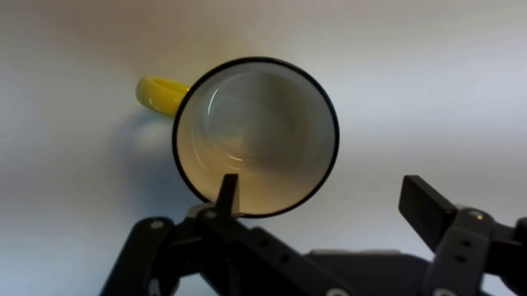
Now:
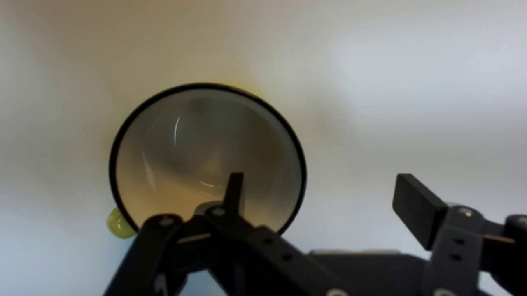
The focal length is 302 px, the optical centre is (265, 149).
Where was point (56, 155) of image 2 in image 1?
hidden
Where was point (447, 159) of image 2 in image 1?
out of view
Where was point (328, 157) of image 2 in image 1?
hidden
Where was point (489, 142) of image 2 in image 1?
out of view
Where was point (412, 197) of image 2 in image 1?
on the gripper
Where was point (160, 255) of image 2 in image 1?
on the gripper
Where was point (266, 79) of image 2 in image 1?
hidden
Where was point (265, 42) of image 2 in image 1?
hidden
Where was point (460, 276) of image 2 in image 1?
on the gripper
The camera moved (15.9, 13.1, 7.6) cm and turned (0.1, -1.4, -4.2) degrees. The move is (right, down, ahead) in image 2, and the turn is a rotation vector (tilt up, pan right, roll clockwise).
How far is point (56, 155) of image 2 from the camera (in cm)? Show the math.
In image 1: hidden, so can't triangulate
Estimated depth: about 23.3 cm
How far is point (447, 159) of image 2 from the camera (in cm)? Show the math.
In image 1: out of view, so can't triangulate
Estimated depth: about 24.7 cm
